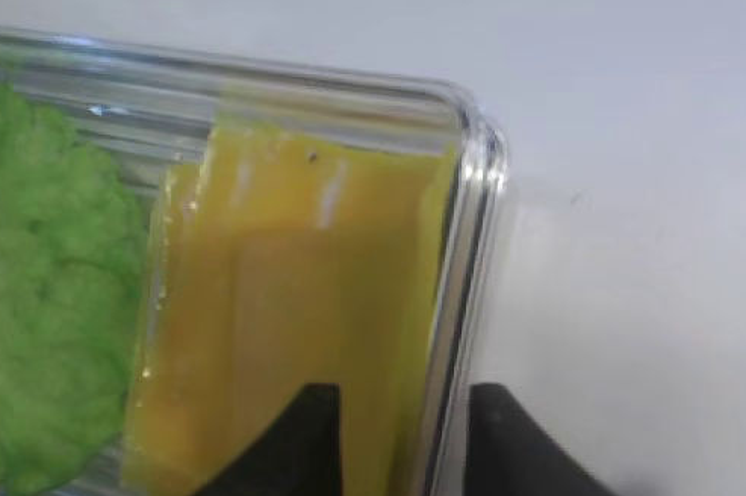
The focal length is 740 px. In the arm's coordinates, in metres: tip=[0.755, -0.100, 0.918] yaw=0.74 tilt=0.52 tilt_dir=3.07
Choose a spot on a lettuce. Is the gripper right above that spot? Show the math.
Lettuce: at (29, 226)
Going straight down, the gripper lands at: (506, 381)
Gap right in the image: about -0.121 m
Gap up in the image: about 0.040 m
Image right, in the arm's axes = (cos(yaw), sin(yaw)) = (cos(0.74), sin(0.74)) = (0.738, 0.674)
Image up, in the arm's axes = (-sin(yaw), cos(yaw)) = (-0.674, 0.738)
Move = gap right * image right + gap up * image up = -0.121 * (0.738, 0.674) + 0.040 * (-0.674, 0.738) = (-0.116, -0.052) m
Target = tip + move = (0.755, -0.100) + (-0.116, -0.052) = (0.639, -0.152) m
Distance to move = sqrt((-0.116)^2 + (-0.052)^2) = 0.127 m
Lined up (within 0.02 m)? 0.127 >= 0.02, so no
